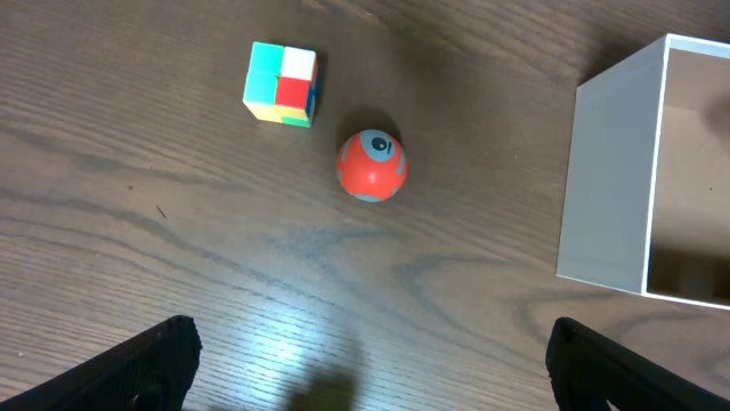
Prompt: Planning a pinch grasp: is the colourful cube narrower than the 10cm finger gap? Return a boolean.
Response: True

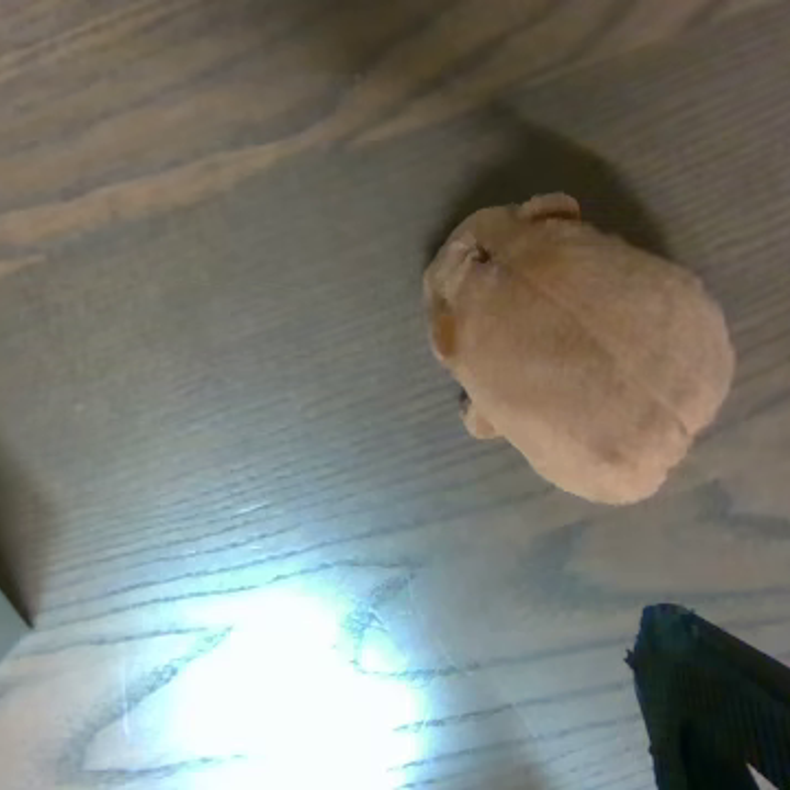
Prompt: Planning a pinch grasp: is the brown plush toy narrower than the 4cm finger gap? Return a boolean.
Response: False

